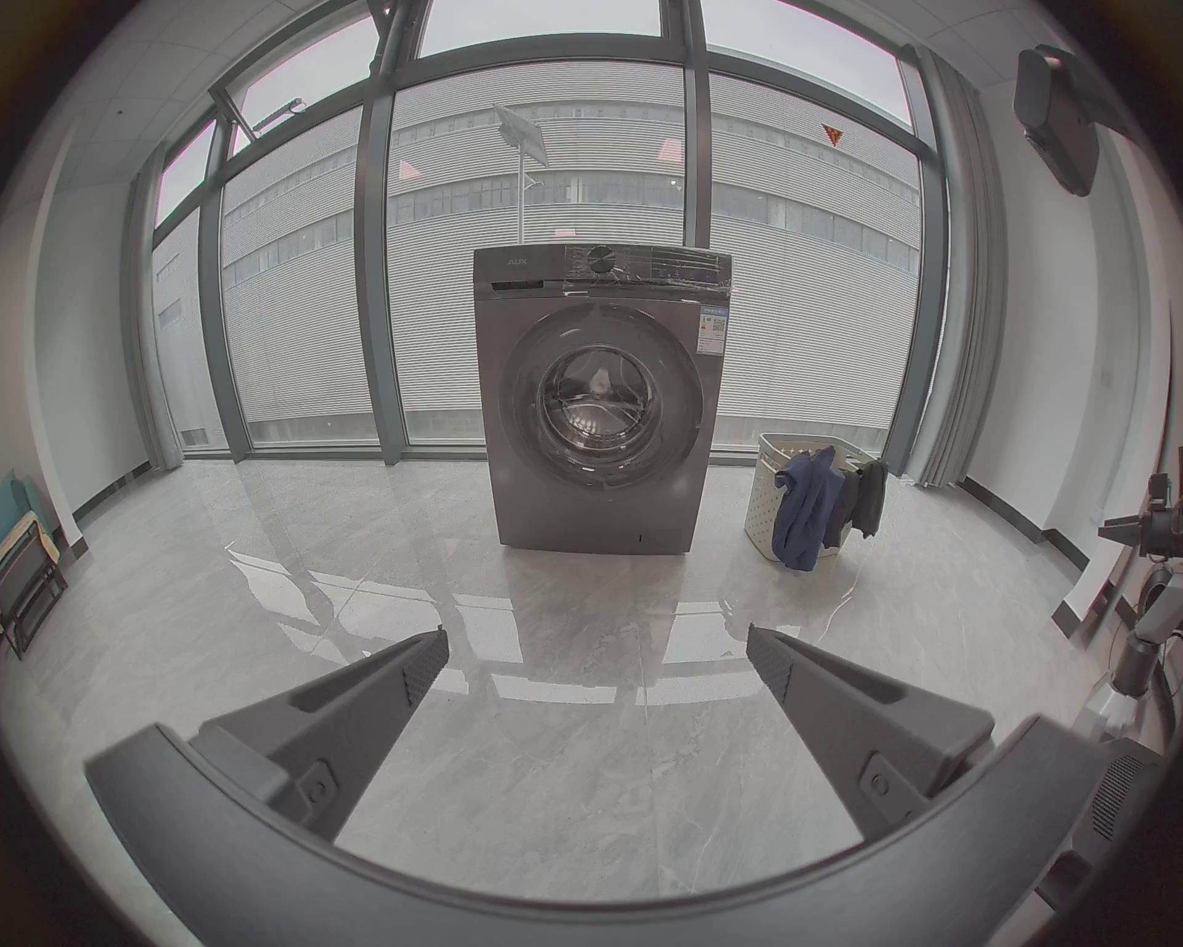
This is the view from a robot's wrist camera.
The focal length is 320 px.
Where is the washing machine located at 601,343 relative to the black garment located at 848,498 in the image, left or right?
left
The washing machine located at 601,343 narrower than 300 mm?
no
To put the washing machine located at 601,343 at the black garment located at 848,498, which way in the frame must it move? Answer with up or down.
down
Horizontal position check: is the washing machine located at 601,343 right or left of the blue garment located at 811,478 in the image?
left
